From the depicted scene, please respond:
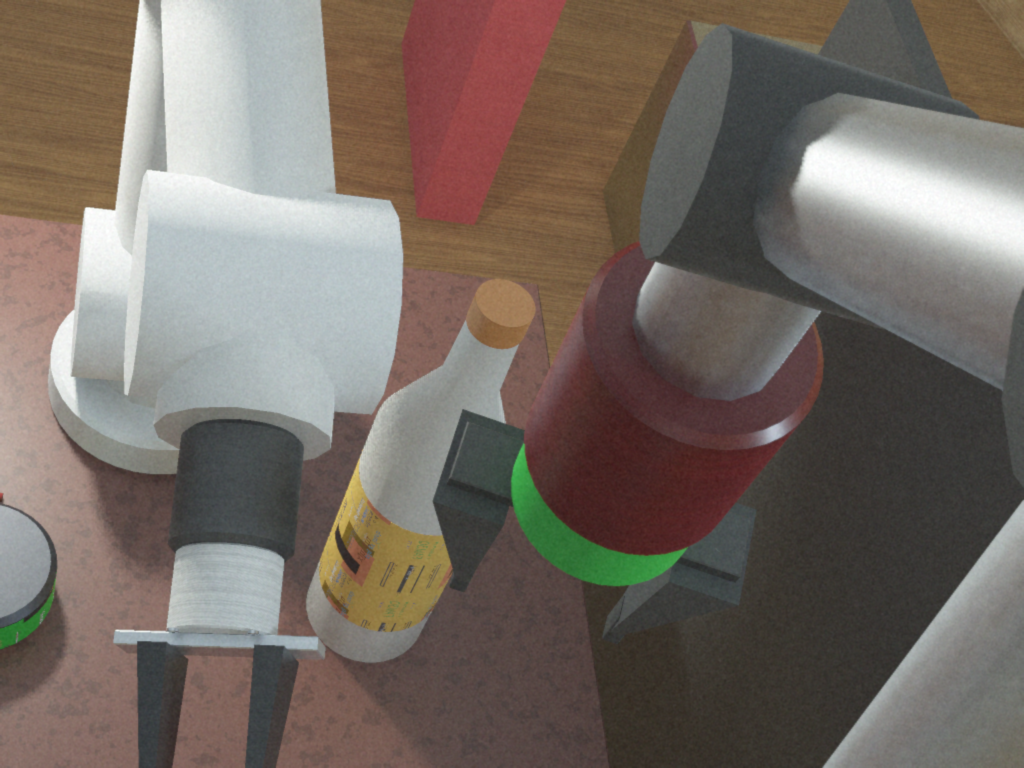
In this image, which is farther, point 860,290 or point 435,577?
point 435,577

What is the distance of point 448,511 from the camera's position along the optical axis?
50.2 centimetres

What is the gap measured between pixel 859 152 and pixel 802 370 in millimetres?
136

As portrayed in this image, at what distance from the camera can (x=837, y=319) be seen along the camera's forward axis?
3.083 feet

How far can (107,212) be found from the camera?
2.879 feet

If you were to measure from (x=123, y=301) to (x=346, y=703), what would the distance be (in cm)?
27.3

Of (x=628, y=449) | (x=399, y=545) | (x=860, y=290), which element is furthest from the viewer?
(x=399, y=545)

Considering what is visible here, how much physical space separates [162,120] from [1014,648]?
67.3cm

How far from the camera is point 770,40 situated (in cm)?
34.4

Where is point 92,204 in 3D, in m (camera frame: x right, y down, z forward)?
(-0.572, -0.245, 1.988)

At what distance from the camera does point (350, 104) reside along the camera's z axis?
89.39 inches

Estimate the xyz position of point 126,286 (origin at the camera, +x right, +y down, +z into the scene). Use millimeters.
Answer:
(-224, -57, 847)

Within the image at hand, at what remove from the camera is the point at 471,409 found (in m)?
0.738

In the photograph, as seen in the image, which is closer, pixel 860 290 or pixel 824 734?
pixel 860 290

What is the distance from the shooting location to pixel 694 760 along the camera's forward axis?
1071mm

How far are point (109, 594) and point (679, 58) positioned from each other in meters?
1.419

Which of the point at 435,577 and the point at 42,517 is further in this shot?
the point at 42,517

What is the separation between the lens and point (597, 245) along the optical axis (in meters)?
2.245

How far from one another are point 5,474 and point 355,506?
24.7 cm

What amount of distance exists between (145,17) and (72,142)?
4.392ft

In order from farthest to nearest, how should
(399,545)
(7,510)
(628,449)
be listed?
(7,510) → (399,545) → (628,449)

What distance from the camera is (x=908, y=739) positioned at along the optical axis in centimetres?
22.6

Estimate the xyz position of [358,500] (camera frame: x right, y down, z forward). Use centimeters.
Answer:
(-8.4, 6.4, 80.2)
